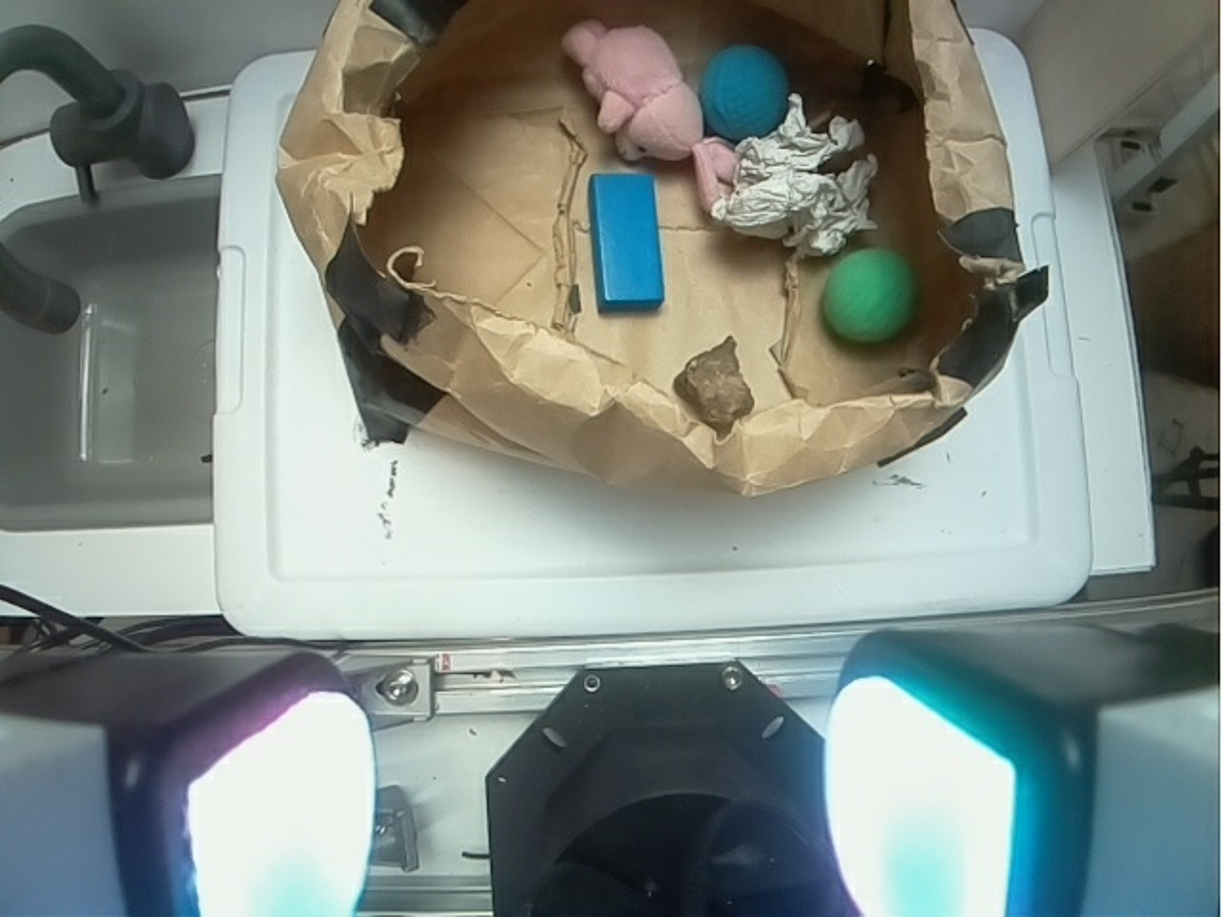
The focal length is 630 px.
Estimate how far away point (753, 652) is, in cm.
29.5
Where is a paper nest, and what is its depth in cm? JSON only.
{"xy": [799, 188], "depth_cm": 26.3}
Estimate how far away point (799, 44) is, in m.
0.293
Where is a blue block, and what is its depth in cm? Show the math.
Location: (623, 241)
Edges: (593, 245), (660, 239)
Apparent size = √((660 − 593)² + (245 − 239)²) = 67 px
Physical size ≈ 3.1 cm
Depth = focal length × physical size / apparent size = 630 × 3.1 / 67 = 29.1 cm
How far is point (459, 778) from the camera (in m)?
0.294
